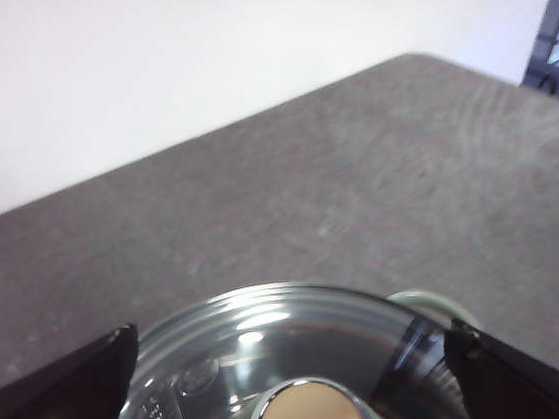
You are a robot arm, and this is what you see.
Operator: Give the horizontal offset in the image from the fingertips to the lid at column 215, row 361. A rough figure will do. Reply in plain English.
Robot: Roughly 5 centimetres to the left for the lid at column 215, row 361.
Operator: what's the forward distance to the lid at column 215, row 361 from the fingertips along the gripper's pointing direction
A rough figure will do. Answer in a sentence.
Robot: That'd be 12 centimetres.
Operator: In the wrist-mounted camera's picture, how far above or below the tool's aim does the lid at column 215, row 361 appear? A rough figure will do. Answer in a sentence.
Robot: Moving 9 centimetres down aligns it.
